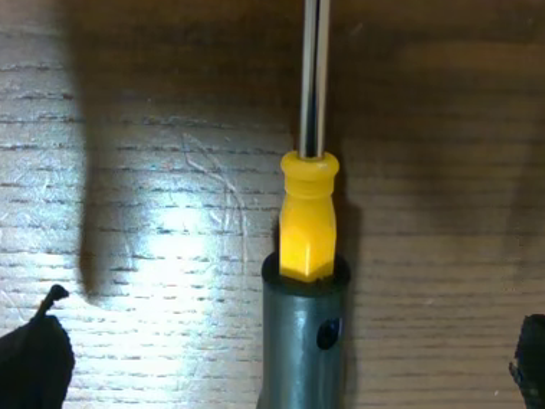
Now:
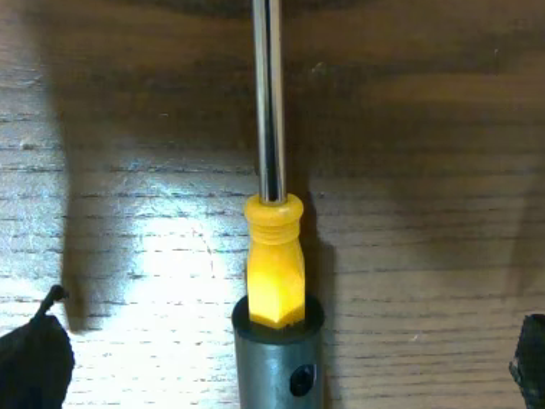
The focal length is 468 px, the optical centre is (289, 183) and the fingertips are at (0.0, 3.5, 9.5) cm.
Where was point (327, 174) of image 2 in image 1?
[358, 136]
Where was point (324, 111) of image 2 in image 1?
[360, 72]
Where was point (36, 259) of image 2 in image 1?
[68, 210]
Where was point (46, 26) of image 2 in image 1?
out of view
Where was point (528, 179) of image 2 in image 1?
out of view
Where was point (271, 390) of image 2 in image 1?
[297, 342]
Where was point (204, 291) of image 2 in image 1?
[231, 248]
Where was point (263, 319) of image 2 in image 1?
[294, 272]
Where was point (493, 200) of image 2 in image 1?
[515, 169]
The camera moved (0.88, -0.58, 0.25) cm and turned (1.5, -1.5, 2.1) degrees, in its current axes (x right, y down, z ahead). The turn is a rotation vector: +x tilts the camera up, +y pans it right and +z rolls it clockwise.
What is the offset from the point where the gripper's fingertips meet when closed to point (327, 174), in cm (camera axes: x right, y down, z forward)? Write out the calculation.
In image 1: (358, 136)
Lens distortion: small
Corrected for the turn = (358, 136) rotated by (-1.5, 1.5, -2.1) degrees = (369, 145)
Shift in x = 369 - 327 = 42 px
Pixels from centre = 369 - 289 = 80 px
Depth = (focal length * move right - pixels from centre * move ahead) / shift = (468 * 0.88 - 80 * 0.25) / 42 = (411.84 - 20) / 42 = 391.84 / 42 = 9.3 cm
Right of the camera = (x - centre x) * depth / focal length = (327 - 289) * 9.3 / 468 = 0.8 cm
Down from the camera = (y - centre y) * depth / focal length = (174 - 183) * 9.3 / 468 = -0.2 cm
From the fingertips = (right, down, depth) - fingertips = (0.8, -0.2, 9.3) - (0.0, 3.5, 9.5) = (0.8, -3.7, -0.2) cm
Would the fingertips close on that exact spot? no
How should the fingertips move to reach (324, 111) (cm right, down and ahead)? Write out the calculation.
In image 1: (360, 72)
Lens distortion: small
Corrected for the turn = (360, 72) rotated by (-1.5, 1.5, -2.1) degrees = (368, 82)
Shift in x = 368 - 324 = 44 px
Pixels from centre = 368 - 289 = 79 px
Depth = (focal length * move right - pixels from centre * move ahead) / shift = (468 * 0.88 - 79 * 0.25) / 44 = (411.84 - 19.75) / 44 = 392.09 / 44 = 8.9 cm
Right of the camera = (x - centre x) * depth / focal length = (324 - 289) * 8.9 / 468 = 0.7 cm
Down from the camera = (y - centre y) * depth / focal length = (111 - 183) * 8.9 / 468 = -1.4 cm
From the fingertips = (right, down, depth) - fingertips = (0.7, -1.4, 8.9) - (0.0, 3.5, 9.5) = (0.7, -4.9, -0.6) cm
Would the fingertips close on that exact spot? no
